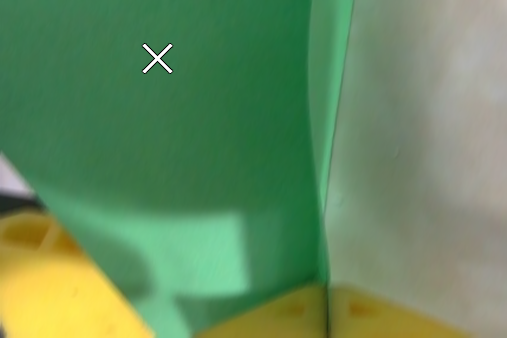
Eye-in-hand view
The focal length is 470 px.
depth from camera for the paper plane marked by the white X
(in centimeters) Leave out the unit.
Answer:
10
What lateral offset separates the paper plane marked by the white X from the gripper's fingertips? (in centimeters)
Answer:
left by 3
